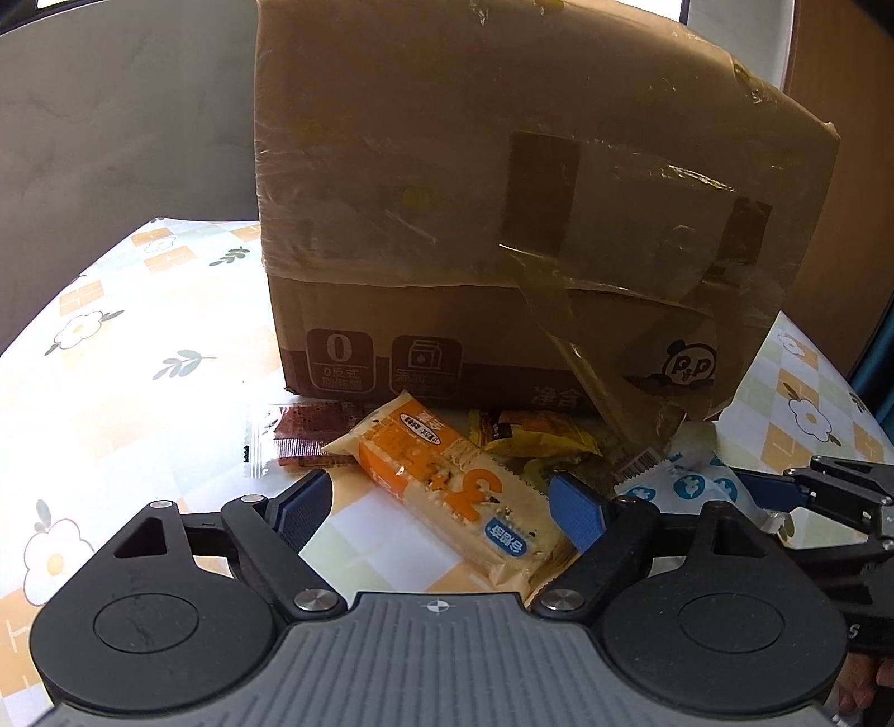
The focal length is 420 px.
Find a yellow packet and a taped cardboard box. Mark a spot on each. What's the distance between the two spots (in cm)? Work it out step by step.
Yellow packet: pixel (489, 516), depth ≈ 16.2 cm
Taped cardboard box: pixel (591, 135), depth ≈ 13.5 cm
Difference across the image ≈ 15.4 cm
Depth difference = 16.2 - 13.5 = 2.7 cm
Total distance = √(difference across the image² + depth difference²) = √(15.4² + 2.7²) = 15.6 cm
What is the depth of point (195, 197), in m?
0.93
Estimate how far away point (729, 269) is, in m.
0.17
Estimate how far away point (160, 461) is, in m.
0.19
